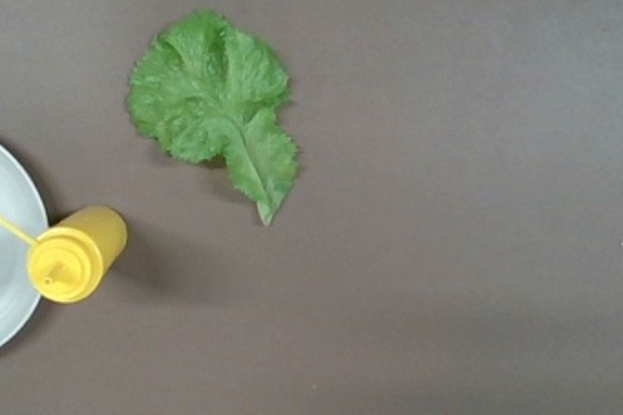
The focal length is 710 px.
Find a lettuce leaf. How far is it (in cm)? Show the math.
Position in the image: (211, 85)
Edge pixels: (149, 49), (296, 157)
Span in pixels = √((296 - 149)² + (157 - 49)²) = 182 px
Real span ≈ 14.3 cm
Depth = focal length · real span / span in pixels = 710 · 14.3 / 182 = 55.8 cm
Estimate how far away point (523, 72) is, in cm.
56.5
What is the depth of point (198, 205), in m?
0.575
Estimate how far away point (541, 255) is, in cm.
58.5
